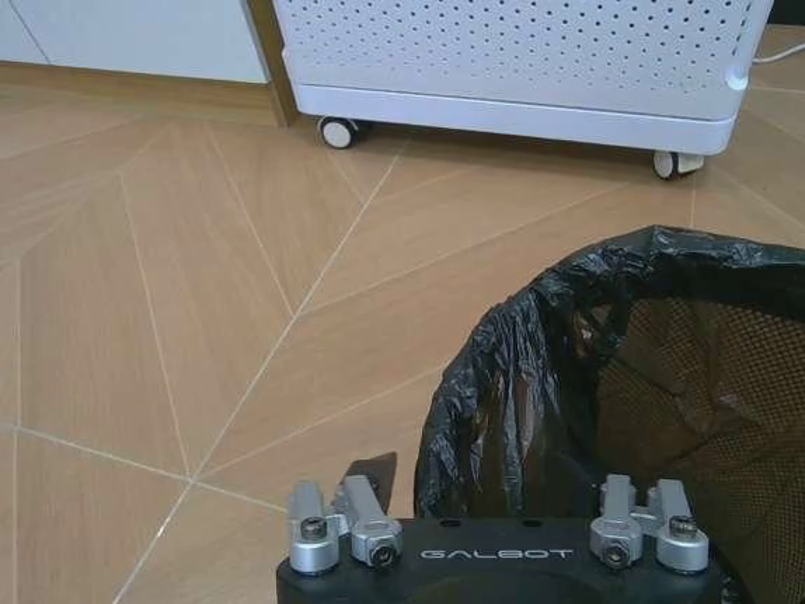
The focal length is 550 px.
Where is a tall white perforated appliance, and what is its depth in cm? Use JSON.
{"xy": [631, 73], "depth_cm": 59.5}
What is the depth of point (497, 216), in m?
0.686
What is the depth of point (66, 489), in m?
0.492
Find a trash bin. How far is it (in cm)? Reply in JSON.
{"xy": [724, 365], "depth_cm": 26.9}
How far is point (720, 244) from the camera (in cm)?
24.0
